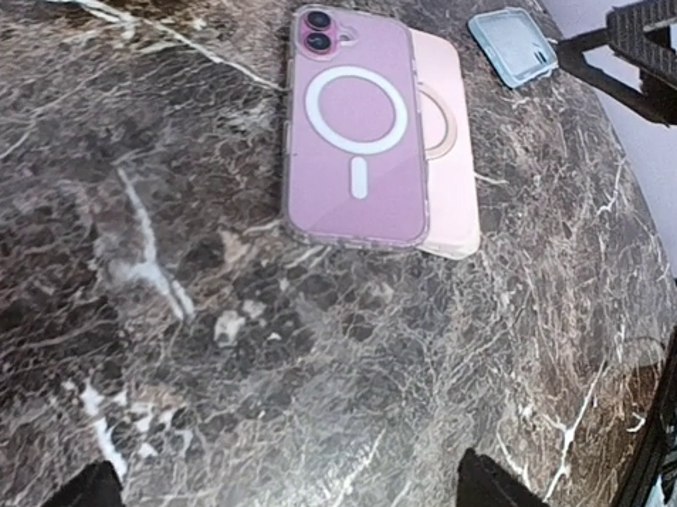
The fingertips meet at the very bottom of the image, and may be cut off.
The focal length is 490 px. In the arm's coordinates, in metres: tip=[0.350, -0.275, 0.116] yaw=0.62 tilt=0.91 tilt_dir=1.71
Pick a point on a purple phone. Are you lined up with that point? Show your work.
Purple phone: pixel (355, 166)
Going straight down, the gripper lands at: (158, 449)
Error right in the image ≈ 0.084 m
Error up in the image ≈ 0.132 m
Image right, in the arm's axes = (cos(yaw), sin(yaw)) = (cos(0.62), sin(0.62)) = (0.814, 0.581)
Image up, in the arm's axes = (-sin(yaw), cos(yaw)) = (-0.581, 0.814)
Move = error right * image right + error up * image up = 0.084 * (0.814, 0.581) + 0.132 * (-0.581, 0.814) = (-0.008, 0.156) m
Target = tip + move = (0.350, -0.275) + (-0.008, 0.156) = (0.342, -0.119) m
Length of the move = sqrt((-0.008)^2 + 0.156^2) = 0.156 m
Lined up (within 0.02 m)? 0.156 >= 0.02, so no
